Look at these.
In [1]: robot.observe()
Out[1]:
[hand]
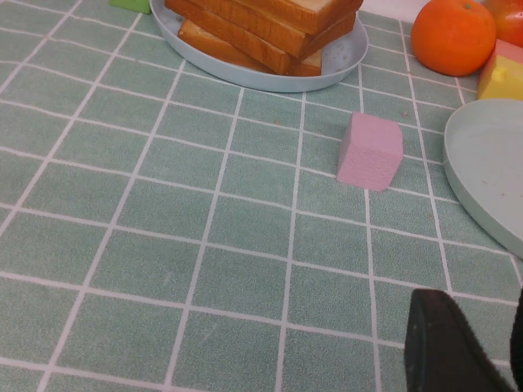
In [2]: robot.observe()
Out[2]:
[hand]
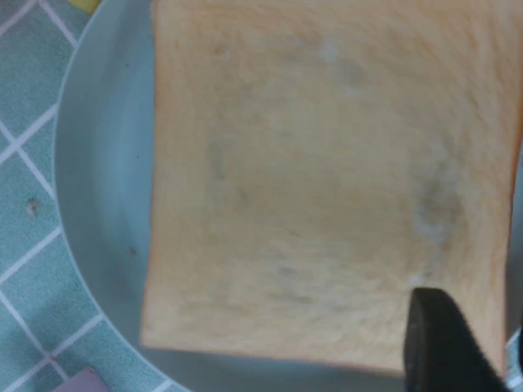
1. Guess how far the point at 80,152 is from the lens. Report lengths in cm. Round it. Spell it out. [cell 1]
Twenty-eight centimetres
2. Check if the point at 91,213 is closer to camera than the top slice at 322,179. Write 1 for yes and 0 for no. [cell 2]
0
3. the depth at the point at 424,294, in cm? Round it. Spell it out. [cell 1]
Eleven centimetres
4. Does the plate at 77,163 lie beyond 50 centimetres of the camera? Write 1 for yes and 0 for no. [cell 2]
0
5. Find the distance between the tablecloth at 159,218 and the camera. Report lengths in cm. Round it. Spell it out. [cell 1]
Twenty-six centimetres
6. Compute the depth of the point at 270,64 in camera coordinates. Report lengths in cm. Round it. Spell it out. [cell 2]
Sixteen centimetres
